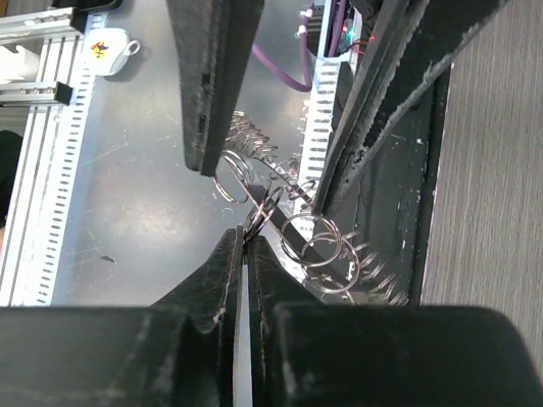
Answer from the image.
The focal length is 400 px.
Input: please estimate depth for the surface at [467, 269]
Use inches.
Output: 15.0 in.
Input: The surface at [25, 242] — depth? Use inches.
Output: 23.0 in.
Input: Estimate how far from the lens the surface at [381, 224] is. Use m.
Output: 0.413 m.
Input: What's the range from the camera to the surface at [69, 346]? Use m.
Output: 0.032 m.
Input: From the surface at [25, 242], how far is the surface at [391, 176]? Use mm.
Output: 530 mm.
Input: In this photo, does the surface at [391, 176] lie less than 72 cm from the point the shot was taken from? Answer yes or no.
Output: Yes.
